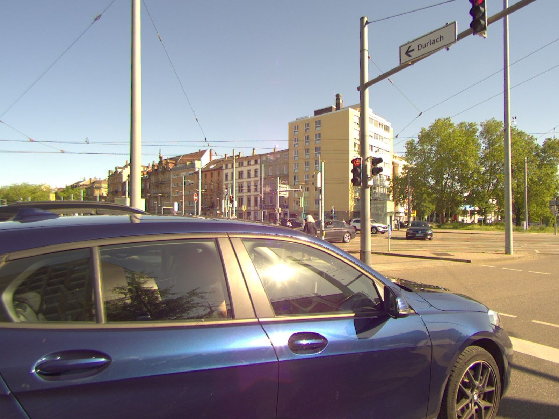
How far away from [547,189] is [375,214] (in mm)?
37770

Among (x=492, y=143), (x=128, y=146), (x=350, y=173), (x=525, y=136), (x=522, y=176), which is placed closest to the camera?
(x=128, y=146)

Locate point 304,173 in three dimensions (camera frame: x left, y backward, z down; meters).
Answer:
(-5.36, -75.27, -7.67)

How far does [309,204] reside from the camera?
73.8 m

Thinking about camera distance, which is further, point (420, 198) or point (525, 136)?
point (525, 136)

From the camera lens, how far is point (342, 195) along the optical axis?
225 feet

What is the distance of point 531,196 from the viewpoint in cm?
6295

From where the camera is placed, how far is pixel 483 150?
61023 millimetres

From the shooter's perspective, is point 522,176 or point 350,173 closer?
point 350,173

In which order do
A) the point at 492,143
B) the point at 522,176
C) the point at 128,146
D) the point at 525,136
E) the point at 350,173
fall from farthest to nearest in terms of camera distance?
1. the point at 525,136
2. the point at 492,143
3. the point at 522,176
4. the point at 350,173
5. the point at 128,146

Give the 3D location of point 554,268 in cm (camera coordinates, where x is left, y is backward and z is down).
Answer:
(-817, -1028, 168)

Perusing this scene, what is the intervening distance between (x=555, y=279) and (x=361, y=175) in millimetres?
5419

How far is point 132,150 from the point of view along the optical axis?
27.4ft

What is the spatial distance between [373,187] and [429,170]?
512 inches

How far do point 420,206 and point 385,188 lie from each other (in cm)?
920

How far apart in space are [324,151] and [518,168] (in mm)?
34894

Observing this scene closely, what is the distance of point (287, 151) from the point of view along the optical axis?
7808 cm

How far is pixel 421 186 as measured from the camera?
66.0 meters

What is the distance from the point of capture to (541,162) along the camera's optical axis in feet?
218

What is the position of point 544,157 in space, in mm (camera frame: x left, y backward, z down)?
(-50168, -65527, -9458)

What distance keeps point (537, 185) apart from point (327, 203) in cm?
3950

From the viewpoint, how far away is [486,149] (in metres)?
60.7

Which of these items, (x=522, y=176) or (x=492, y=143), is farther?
(x=492, y=143)
